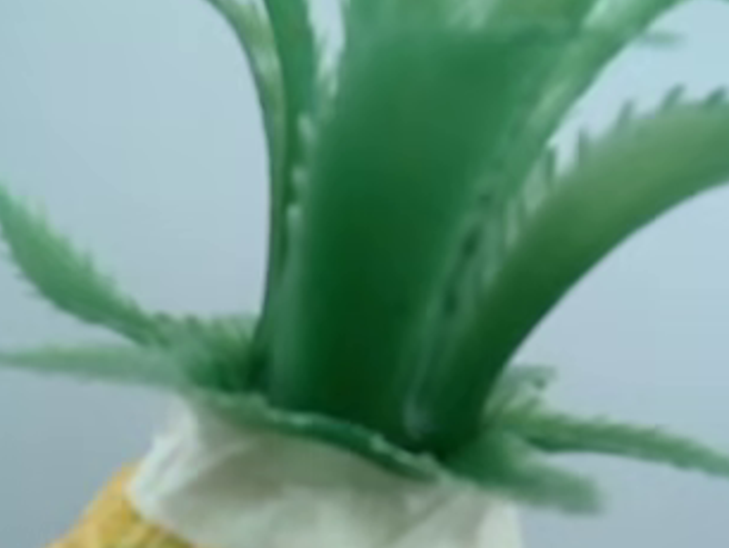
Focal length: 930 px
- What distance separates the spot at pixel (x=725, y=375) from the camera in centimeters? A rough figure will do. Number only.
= 32
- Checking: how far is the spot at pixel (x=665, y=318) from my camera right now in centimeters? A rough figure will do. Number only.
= 32
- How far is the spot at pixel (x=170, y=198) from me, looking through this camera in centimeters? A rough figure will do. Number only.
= 32
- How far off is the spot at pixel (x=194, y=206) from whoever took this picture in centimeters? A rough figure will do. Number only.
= 32
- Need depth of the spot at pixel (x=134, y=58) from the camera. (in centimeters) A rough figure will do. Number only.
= 32
